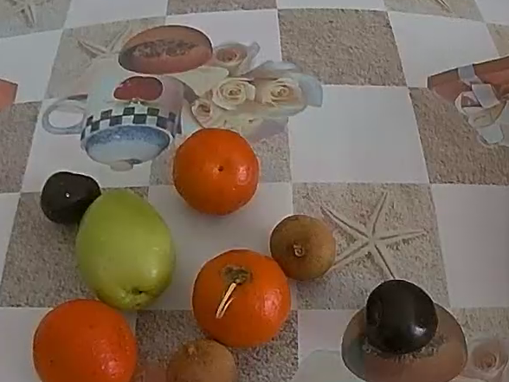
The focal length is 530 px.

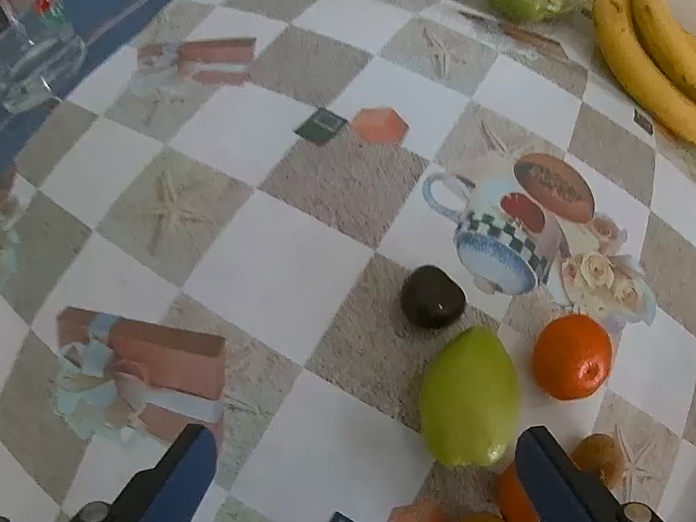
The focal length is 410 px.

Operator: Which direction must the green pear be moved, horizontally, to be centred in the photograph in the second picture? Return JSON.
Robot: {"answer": "left"}
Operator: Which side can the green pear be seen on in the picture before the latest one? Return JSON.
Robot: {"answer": "left"}
